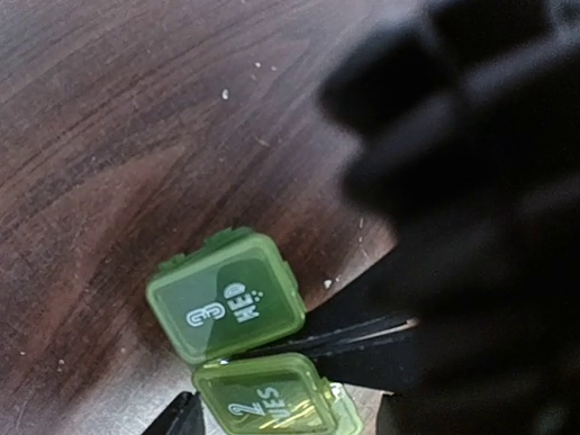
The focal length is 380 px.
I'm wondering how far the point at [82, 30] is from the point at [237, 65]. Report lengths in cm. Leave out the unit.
6.5
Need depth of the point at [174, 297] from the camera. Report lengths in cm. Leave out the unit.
9.9
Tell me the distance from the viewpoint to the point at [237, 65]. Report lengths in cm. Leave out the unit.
14.8
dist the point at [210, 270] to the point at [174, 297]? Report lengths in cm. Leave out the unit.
1.4
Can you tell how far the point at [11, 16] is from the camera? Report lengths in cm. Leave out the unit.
10.1
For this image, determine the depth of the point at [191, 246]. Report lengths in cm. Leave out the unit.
13.4
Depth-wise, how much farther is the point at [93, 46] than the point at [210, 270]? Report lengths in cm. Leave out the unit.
2.2
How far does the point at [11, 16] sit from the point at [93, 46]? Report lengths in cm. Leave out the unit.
3.7
